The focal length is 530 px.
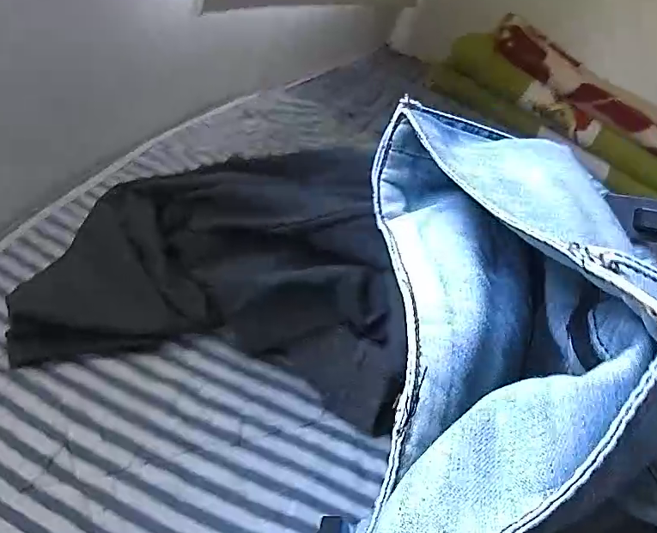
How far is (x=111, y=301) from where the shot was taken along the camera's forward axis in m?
0.38

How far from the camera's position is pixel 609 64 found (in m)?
1.69

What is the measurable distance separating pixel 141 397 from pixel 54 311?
91 millimetres

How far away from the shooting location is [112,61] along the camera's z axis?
19.27 inches

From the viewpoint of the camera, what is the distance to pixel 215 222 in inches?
17.32

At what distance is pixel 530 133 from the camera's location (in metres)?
1.47

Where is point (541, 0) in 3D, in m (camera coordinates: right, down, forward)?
(0.734, -1.026, 1.668)

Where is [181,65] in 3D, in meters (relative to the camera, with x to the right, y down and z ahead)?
(-0.187, -0.265, 0.631)

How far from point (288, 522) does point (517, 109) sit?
56.69 inches

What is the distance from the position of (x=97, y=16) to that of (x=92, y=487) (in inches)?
16.02

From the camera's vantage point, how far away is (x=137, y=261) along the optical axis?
1.366ft

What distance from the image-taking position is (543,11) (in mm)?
1687

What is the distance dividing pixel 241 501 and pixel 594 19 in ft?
6.54

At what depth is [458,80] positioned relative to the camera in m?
1.50

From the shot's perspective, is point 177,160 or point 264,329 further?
point 177,160

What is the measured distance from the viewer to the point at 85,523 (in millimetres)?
258

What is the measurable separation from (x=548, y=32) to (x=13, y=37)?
1.85 meters

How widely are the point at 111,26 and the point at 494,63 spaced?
123.0 centimetres

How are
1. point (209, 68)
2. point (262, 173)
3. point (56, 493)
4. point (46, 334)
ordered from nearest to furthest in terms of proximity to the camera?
point (56, 493), point (46, 334), point (262, 173), point (209, 68)

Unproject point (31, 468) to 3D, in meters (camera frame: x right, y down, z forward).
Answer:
(-0.187, 0.113, 0.273)

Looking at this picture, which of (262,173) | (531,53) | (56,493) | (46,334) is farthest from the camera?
(531,53)

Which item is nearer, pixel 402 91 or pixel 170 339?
pixel 170 339

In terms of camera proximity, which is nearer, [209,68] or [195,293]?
[195,293]
